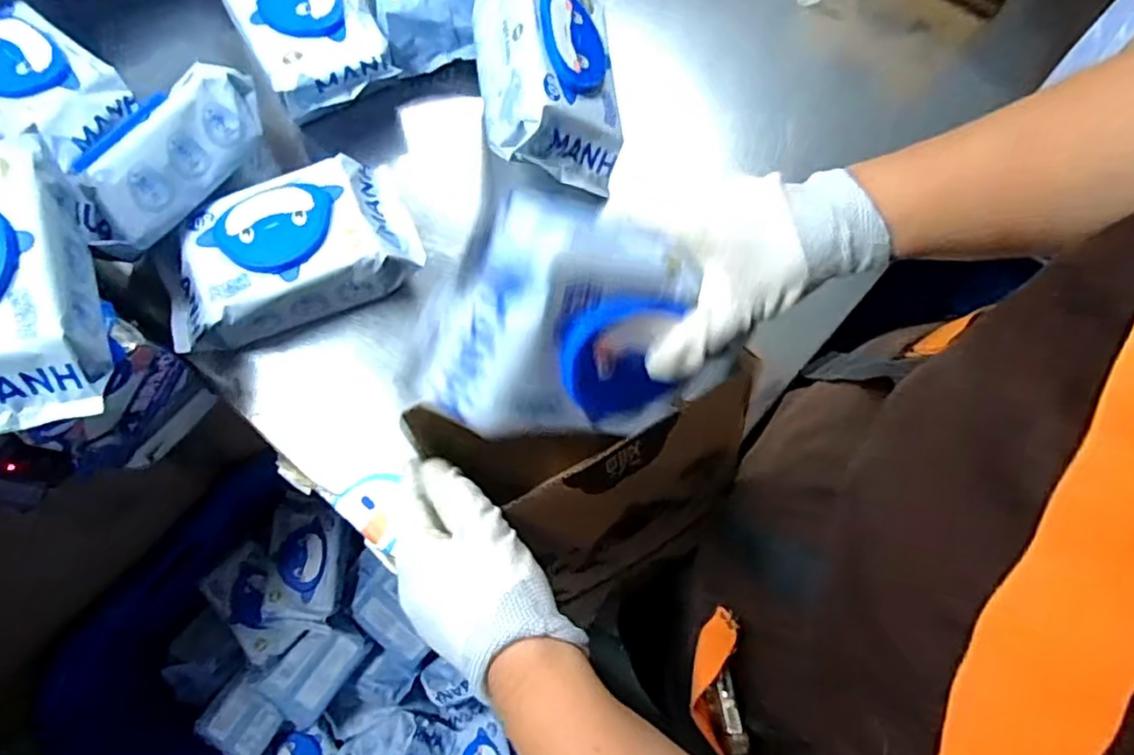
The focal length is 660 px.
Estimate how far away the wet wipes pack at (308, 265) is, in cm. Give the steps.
Edges: (170, 316), (417, 228)
Real span ≈ 22.6 cm
Span in pixels = sqrt((417 - 170)^2 + (316 - 228)^2) = 262 px
Distance = focal length * real span / span in pixels = 660 * 22.6 / 262 = 56.9 cm
